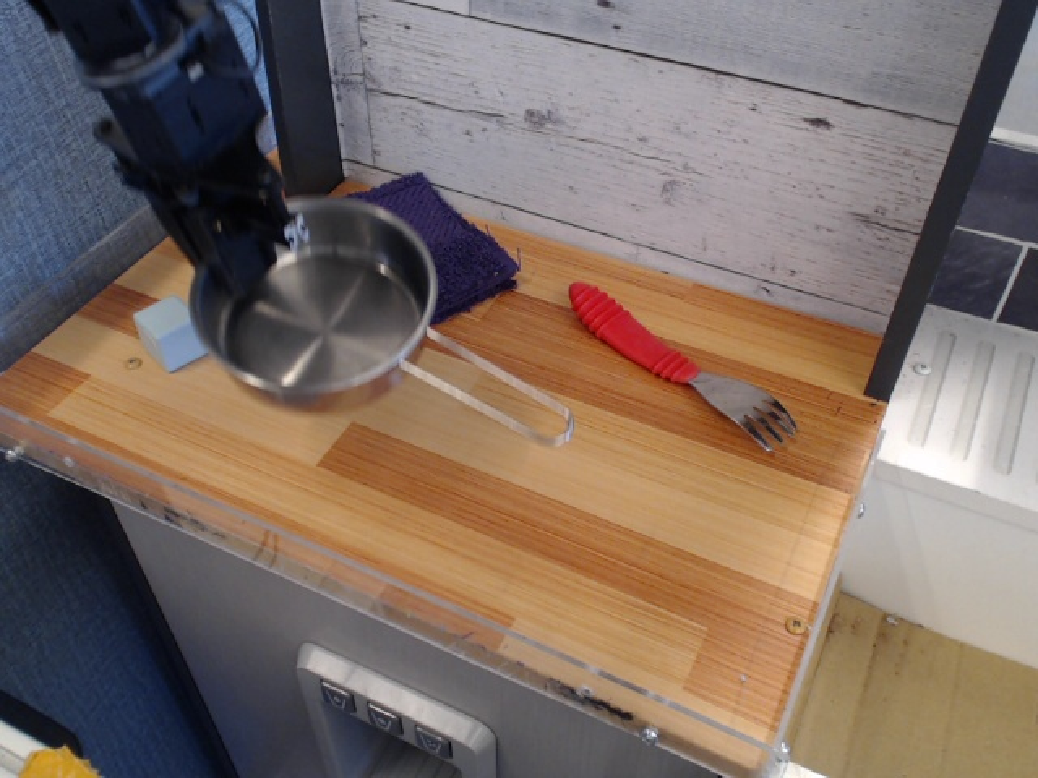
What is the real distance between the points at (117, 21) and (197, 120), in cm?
4.5
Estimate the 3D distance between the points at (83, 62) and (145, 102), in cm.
2.3
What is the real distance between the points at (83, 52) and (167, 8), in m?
0.032
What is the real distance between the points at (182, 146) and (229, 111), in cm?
2.5
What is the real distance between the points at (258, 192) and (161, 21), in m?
0.066
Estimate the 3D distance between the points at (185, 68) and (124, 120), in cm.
3.3
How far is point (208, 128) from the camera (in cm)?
37.0
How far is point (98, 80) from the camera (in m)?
0.336
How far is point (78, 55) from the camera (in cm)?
33.7
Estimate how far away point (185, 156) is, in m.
0.365
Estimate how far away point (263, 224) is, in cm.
37.6
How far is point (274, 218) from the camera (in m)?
0.371
